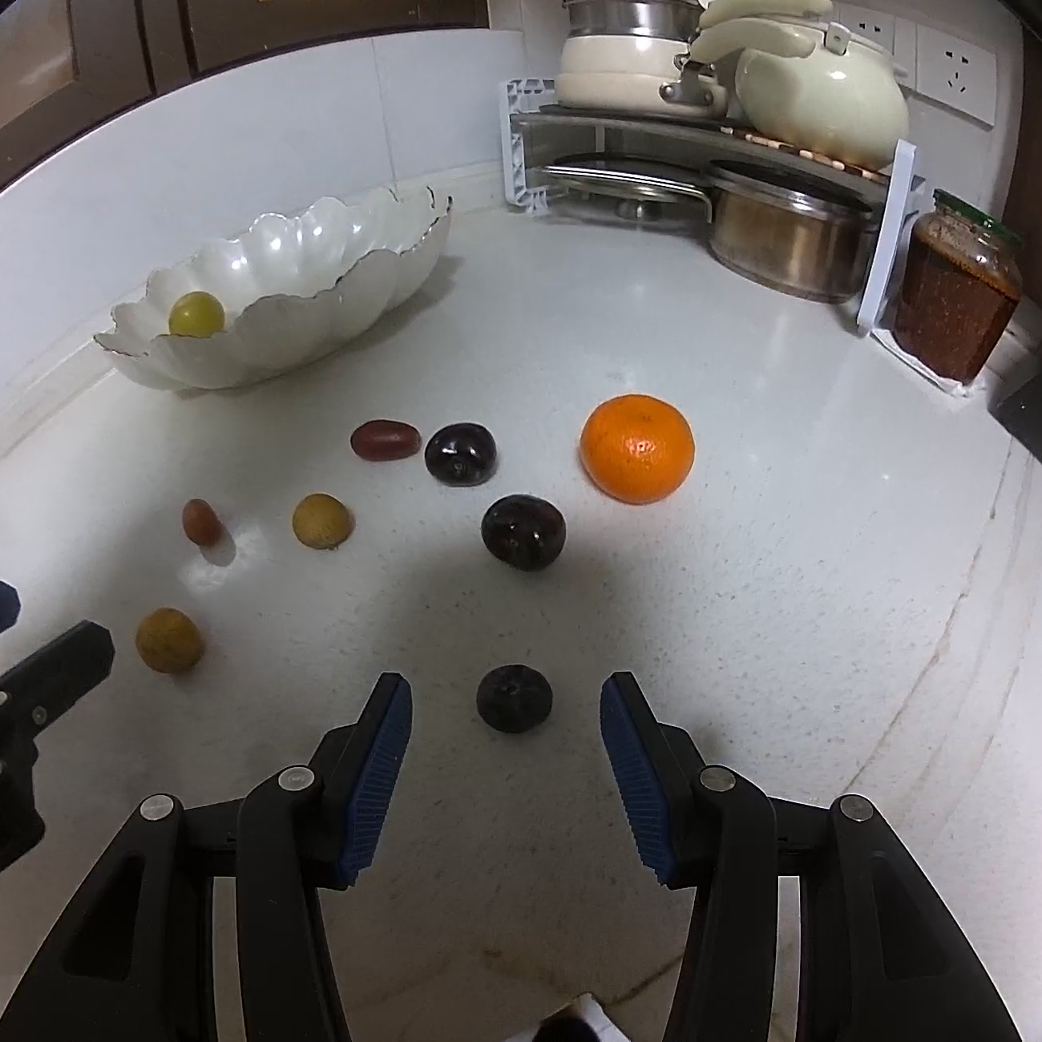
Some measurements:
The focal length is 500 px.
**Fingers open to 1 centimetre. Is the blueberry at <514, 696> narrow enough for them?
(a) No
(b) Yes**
a

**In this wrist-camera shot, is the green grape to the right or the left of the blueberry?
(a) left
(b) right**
a

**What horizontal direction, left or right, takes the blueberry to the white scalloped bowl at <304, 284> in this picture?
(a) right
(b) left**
b

